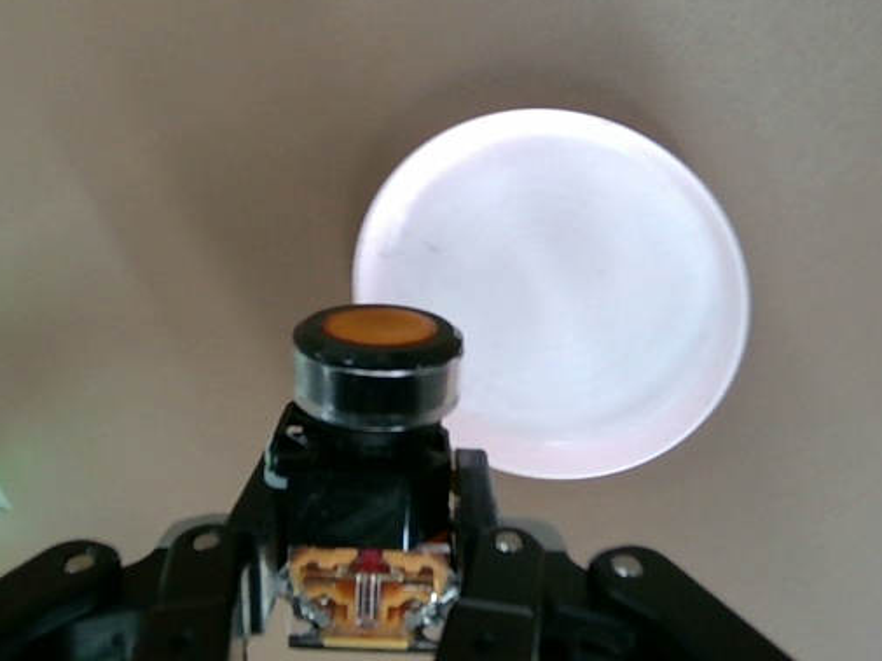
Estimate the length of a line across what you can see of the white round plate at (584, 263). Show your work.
True size ≈ 18.4 cm
Edges: (451, 128), (670, 446)
Apparent size = √((670 - 451)² + (446 - 128)²) = 386 px
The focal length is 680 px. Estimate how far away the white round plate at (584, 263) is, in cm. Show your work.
Distance from the camera = focal length × true size / apparent size = 680 × 18.4 / 386 = 32.4 cm
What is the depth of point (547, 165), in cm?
31.5
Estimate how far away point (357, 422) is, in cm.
13.2
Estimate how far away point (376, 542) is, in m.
0.135
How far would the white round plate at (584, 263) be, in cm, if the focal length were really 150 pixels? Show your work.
Distance from the camera = focal length × true size / apparent size = 150 × 18.4 / 386 = 7.2 cm
